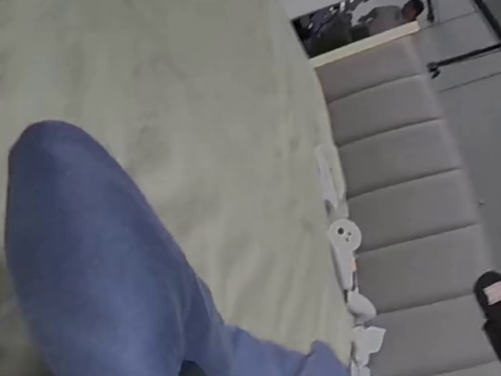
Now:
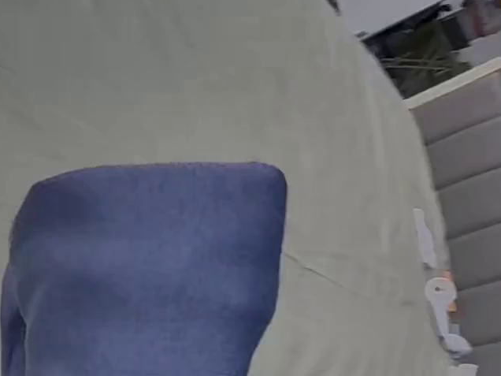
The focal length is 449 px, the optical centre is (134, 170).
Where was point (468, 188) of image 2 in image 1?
[371, 146]
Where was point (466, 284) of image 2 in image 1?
[365, 241]
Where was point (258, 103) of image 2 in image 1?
out of view
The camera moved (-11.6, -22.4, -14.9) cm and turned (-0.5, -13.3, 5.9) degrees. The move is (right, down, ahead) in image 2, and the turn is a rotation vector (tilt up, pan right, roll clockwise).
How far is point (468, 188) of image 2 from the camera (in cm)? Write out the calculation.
Match in image 1: (371, 146)
Lens distortion: too large to triangulate
Estimated depth ≈ 110.8 cm
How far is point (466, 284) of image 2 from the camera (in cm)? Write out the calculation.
Match in image 1: (365, 241)
Lens distortion: too large to triangulate
Estimated depth ≈ 101.9 cm
